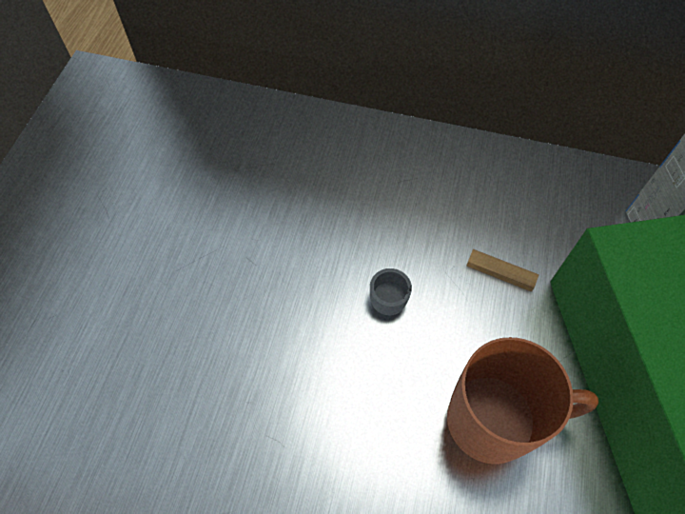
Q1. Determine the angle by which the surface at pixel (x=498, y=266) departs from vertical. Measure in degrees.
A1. 89

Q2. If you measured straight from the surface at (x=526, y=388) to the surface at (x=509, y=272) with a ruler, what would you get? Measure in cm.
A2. 11.5

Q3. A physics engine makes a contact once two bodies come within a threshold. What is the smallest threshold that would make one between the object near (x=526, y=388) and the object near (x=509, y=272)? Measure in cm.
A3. 9.4

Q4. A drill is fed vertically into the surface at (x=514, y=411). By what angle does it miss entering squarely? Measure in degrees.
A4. 0

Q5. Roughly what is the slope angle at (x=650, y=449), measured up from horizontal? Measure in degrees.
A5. 90

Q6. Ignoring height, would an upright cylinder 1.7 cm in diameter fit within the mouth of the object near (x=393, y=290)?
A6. Yes.

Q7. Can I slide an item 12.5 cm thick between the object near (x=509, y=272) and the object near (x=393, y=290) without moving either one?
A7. No.

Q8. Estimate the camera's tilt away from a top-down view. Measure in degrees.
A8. 29

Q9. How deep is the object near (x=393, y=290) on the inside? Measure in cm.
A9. 1.9

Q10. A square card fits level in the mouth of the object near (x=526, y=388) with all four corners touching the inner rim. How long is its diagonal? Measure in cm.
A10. 7.5

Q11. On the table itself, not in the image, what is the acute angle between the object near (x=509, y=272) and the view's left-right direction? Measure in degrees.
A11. 25

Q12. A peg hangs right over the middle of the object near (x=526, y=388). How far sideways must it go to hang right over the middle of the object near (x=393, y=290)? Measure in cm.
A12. 13.8

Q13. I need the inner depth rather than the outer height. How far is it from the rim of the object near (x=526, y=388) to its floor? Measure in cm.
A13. 8.3

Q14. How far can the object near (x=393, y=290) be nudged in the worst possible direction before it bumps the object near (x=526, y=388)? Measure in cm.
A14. 8.1

